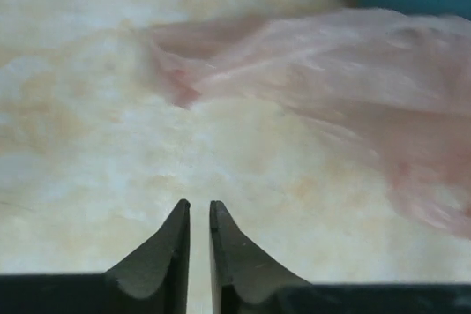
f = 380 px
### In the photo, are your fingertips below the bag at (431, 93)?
Yes.

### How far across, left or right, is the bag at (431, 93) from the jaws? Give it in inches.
Approximately 4.9in to the right.

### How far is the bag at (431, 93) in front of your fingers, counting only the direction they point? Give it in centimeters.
About 7.9cm, forward only.

